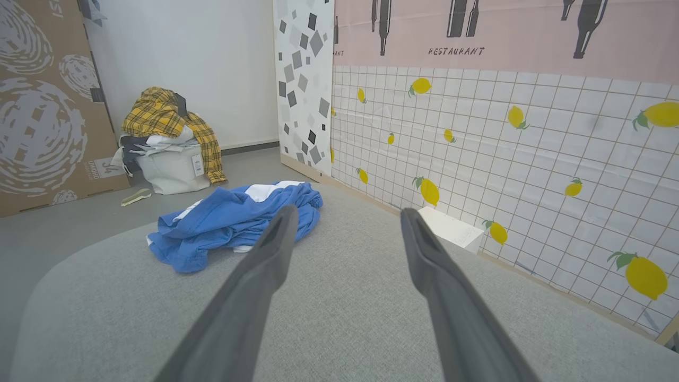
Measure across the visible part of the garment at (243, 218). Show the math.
Physical size ≈ 26.2 cm
Edges: (149, 247), (320, 195)
Size in the image = √((320 − 149)² + (247 − 195)²) = 179 px
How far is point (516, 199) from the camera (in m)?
0.75
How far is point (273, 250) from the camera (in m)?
0.09
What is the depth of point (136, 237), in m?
0.41
